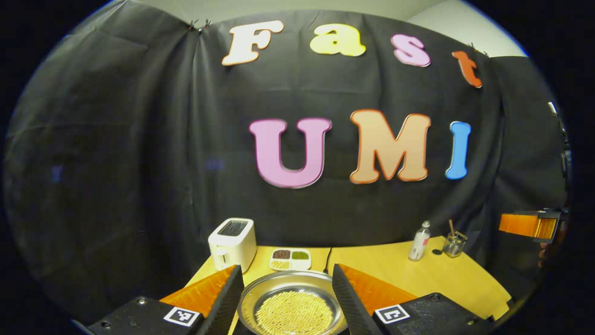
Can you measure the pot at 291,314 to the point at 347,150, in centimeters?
62 centimeters.
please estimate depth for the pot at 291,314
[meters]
0.34 meters.
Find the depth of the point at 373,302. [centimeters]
8 centimeters.
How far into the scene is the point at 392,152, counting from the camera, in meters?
0.66 meters.
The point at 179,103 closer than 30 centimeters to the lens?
No.
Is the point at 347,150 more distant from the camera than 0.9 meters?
No.
